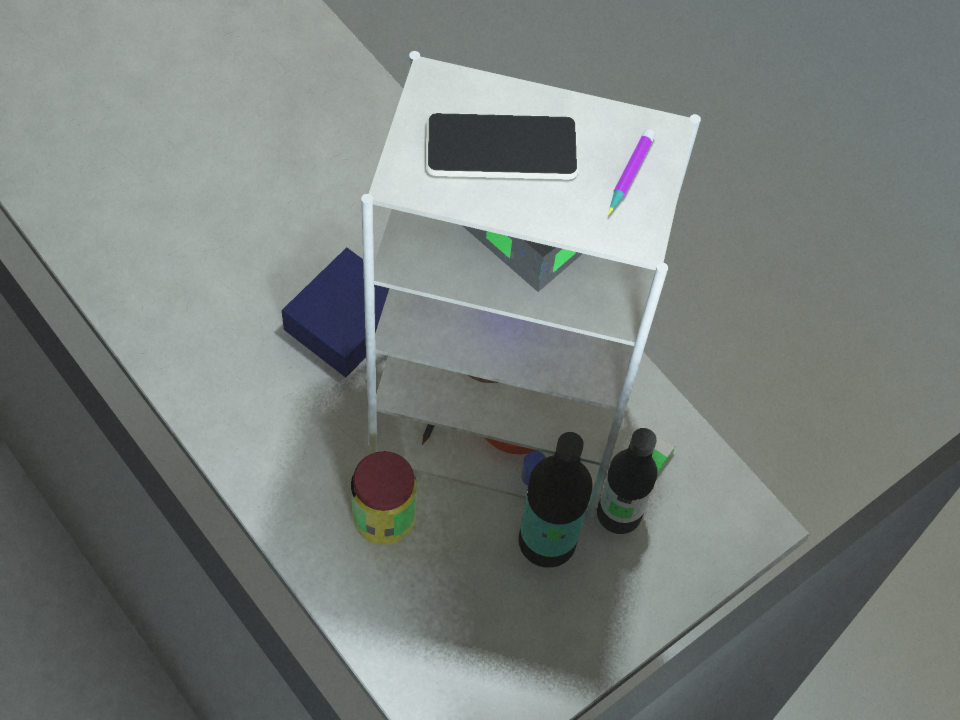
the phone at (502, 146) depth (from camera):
1.58 meters
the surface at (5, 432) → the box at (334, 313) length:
0.92 meters
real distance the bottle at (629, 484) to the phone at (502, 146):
0.54 meters
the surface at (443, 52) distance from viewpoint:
3.45 meters
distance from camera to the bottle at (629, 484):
1.95 meters
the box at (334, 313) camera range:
2.15 meters
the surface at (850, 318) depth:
3.19 meters
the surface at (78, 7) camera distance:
2.44 meters
